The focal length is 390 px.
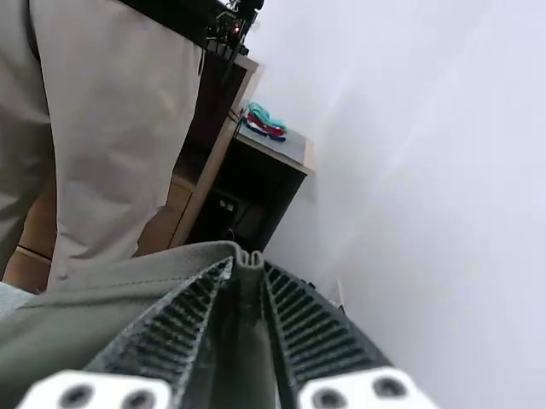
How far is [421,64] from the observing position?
40.27 inches

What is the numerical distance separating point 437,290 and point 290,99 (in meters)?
0.72

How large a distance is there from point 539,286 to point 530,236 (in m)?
0.08

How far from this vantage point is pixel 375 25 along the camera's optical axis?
108.1 cm

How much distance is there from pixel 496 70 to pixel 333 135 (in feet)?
1.55

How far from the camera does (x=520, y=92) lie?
2.369 ft

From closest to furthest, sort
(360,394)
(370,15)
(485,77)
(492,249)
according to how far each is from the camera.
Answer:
(360,394) < (492,249) < (485,77) < (370,15)

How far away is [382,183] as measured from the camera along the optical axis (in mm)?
1109

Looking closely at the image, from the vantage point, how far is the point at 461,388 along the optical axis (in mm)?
636

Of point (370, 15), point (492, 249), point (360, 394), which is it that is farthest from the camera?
point (370, 15)

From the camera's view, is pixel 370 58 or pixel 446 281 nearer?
pixel 446 281

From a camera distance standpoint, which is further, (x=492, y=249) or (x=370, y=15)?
(x=370, y=15)

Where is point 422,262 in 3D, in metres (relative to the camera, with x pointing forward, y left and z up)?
(0.847, -0.337, -0.137)

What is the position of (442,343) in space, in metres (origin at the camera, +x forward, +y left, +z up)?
(0.714, -0.320, -0.265)

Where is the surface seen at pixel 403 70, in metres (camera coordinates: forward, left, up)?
(1.054, -0.368, 0.350)

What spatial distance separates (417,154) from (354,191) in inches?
9.02

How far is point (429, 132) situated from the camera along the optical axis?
97.5 centimetres

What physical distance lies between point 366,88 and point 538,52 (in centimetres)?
46.3

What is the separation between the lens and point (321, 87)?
1.18 metres

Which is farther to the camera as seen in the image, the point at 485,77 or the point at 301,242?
the point at 301,242

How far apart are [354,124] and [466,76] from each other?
1.065ft

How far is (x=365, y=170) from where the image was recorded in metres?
1.14

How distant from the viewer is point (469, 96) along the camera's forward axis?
0.87m
